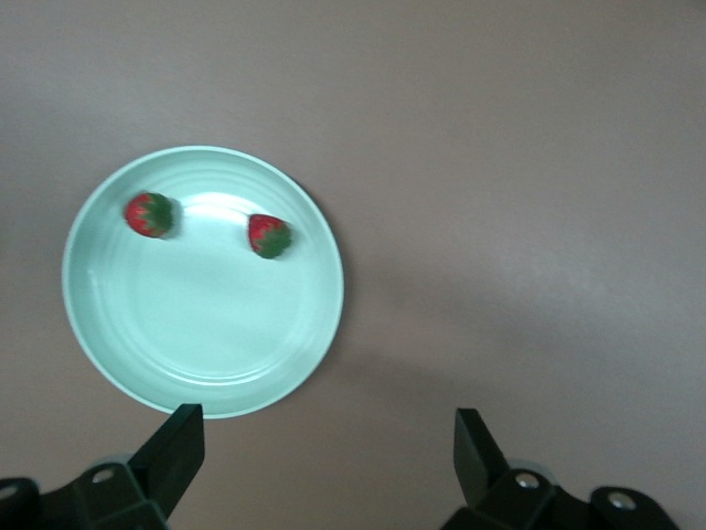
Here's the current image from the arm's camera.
After the wrist spins the camera 180 degrees about its viewing axis, where does the pale mint-green plate at x=188, y=319 appear, right or left?
[A] left
[B] right
B
Is a left pan the correct fix for the pale mint-green plate at x=188, y=319 being off-centre?
[A] yes
[B] no
A
